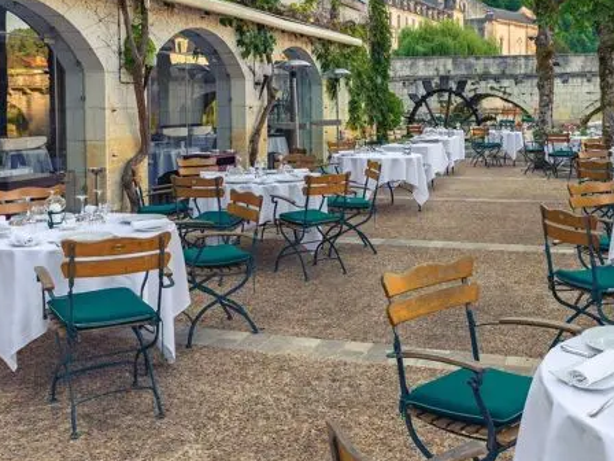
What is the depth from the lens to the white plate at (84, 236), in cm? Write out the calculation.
Edge pixels: (62, 236), (114, 235)
Actual size parallel to the image plane ≈ 26.9 cm
Size in the image = √((114 - 62)² + (236 - 235)²) = 52 px
Focal length ≈ 770 px
Depth = focal length · actual size / size in the image = 770 · 26.9 / 52 = 398.3 cm
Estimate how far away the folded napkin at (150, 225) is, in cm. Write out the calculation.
Edge pixels: (130, 226), (169, 223)
Actual size parallel to the image plane ≈ 21.8 cm
Size in the image = √((169 - 130)² + (226 - 223)²) = 39 px
Depth = focal length · actual size / size in the image = 770 · 21.8 / 39 = 430.4 cm
